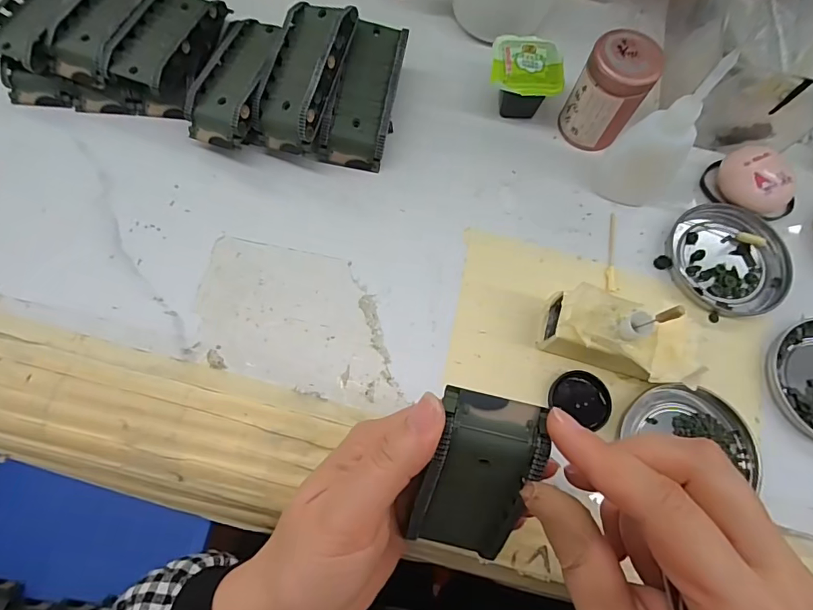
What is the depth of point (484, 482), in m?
0.18
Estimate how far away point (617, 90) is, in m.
0.29
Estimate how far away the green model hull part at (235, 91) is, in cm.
31.5
